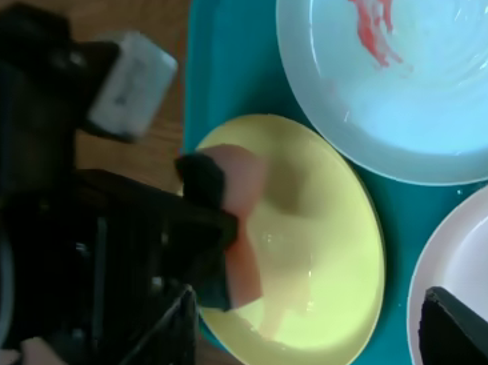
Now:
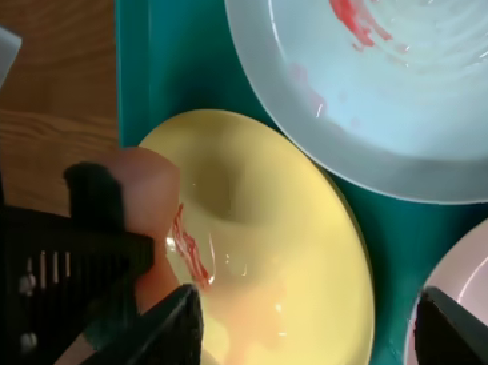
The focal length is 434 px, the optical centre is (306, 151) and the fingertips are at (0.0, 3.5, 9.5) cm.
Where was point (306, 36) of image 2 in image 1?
[337, 59]
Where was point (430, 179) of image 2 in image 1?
[430, 168]
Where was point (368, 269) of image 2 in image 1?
[382, 250]
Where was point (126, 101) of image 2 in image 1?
[191, 110]
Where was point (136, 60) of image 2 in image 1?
[201, 76]
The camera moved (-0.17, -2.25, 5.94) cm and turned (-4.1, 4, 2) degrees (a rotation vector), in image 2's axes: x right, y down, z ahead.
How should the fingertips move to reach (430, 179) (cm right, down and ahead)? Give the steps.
In image 1: (430, 168)
Lens distortion: small
With the camera's turn undone = (430, 168) rotated by (4.1, -4, -2) degrees = (398, 133)
Shift in y = 133 - 179 = -46 px
Pixels from centre = 133 - 151 = -18 px
Depth = (focal length × move down - pixels from centre × move ahead) / shift = (434 × (-2.25) - (-18) × 5.94) / (-46) = (-976.5 - (-106.92)) / (-46) = -869.58 / (-46) = 18.9 cm
Right of the camera = (x - centre x) × depth / focal length = (430 - 306) × 18.9 / 434 = 5.4 cm
Down from the camera = (y - centre y) × depth / focal length = (179 - 151) × 18.9 / 434 = 1.2 cm
From the fingertips = (right, down, depth) - fingertips = (5.4, 1.2, 18.9) - (0.0, 3.5, 9.5) = (5.4, -2.3, 9.4) cm
Would closing now pinch that exact spot? no
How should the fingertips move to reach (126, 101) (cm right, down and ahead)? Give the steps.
In image 1: (191, 110)
Lens distortion: small
With the camera's turn undone = (191, 110) rotated by (4.1, -4, -2) degrees = (155, 82)
Shift in x = 155 - 126 = 29 px
Pixels from centre = 155 - 306 = -151 px
Depth = (focal length × move right - pixels from centre × move ahead) / shift = (434 × (-0.17) - (-151) × 5.94) / 29 = (-73.78 - (-896.94)) / 29 = 823.16 / 29 = 28.4 cm
Right of the camera = (x - centre x) × depth / focal length = (126 - 306) × 28.4 / 434 = -11.8 cm
Down from the camera = (y - centre y) × depth / focal length = (101 - 151) × 28.4 / 434 = -3.3 cm
From the fingertips = (right, down, depth) - fingertips = (-11.8, -3.3, 28.4) - (0.0, 3.5, 9.5) = (-11.8, -6.8, 18.9) cm
Would closing now pinch that exact spot? no
